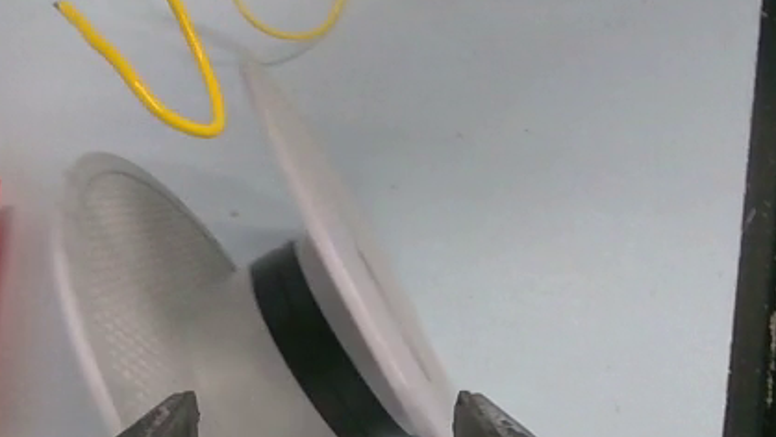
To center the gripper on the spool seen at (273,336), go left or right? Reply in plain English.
To center on the spool seen at (273,336), the arm must translate left.
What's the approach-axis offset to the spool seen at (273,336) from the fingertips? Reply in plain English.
The approach-axis offset between the TCP and the spool seen at (273,336) is 63 mm.
